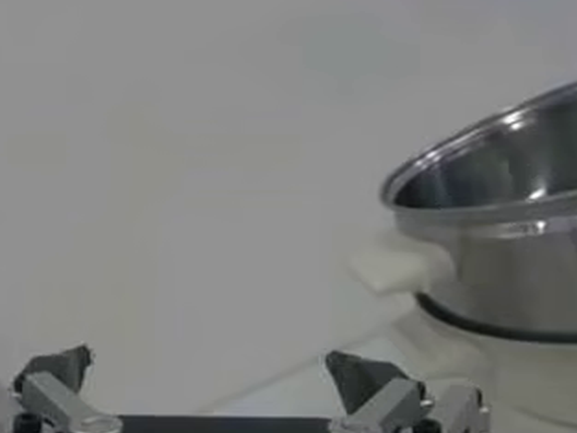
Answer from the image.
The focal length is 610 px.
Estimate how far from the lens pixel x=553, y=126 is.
Roughly 50.5cm.

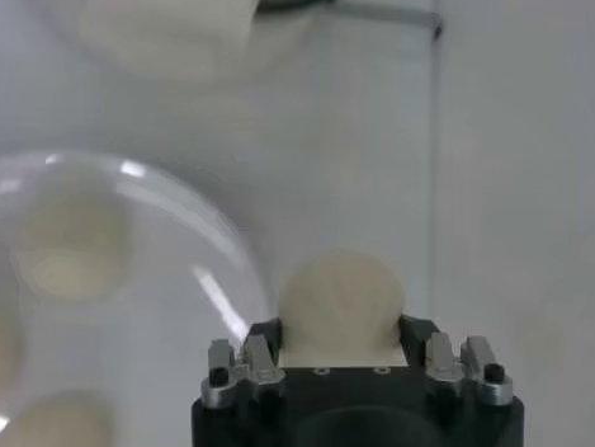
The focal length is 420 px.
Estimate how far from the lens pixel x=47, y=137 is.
Roughly 36.0cm.

